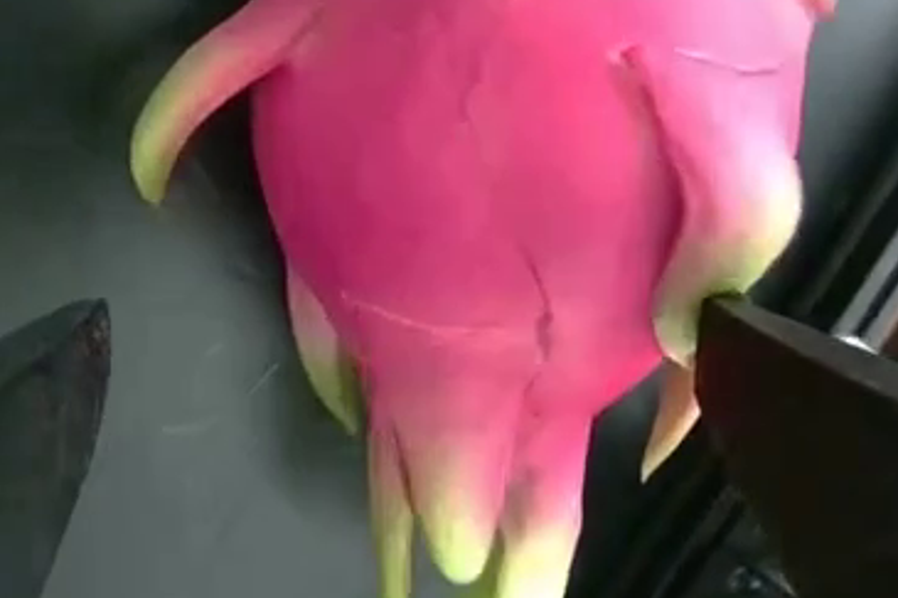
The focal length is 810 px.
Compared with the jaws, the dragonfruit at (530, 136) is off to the right.
